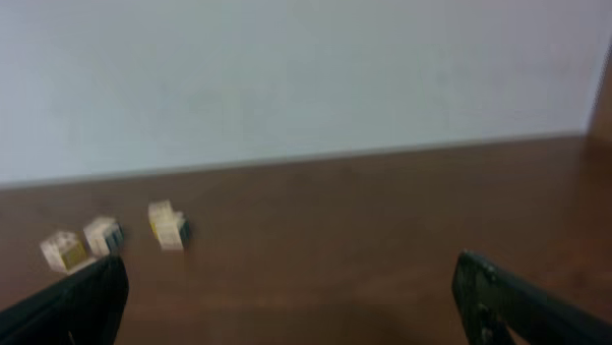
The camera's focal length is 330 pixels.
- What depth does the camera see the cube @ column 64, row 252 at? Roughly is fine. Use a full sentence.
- The range from the camera to the cube @ column 64, row 252 is 396mm.
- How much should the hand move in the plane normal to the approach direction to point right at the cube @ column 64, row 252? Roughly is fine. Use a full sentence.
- The alignment correction needed for the cube @ column 64, row 252 in the gripper's own frame is 267mm left and 195mm down.
